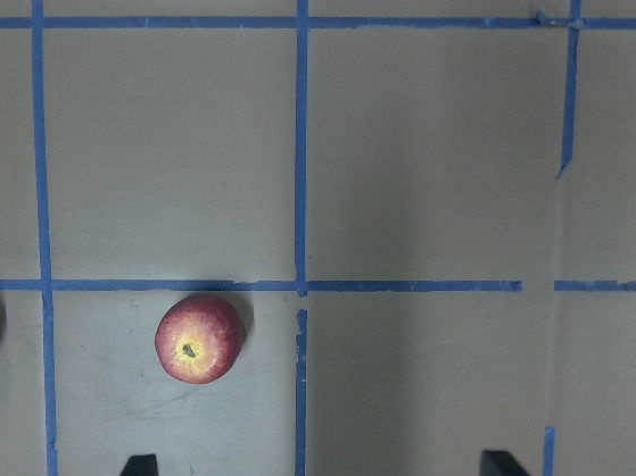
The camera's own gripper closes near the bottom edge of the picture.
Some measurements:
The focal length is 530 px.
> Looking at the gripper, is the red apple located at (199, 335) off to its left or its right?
Left!
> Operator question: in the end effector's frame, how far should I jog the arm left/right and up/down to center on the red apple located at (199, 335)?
Move the gripper 7.8 cm left and 2.6 cm down.
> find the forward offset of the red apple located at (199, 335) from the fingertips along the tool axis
About 28.0 cm along the axis.
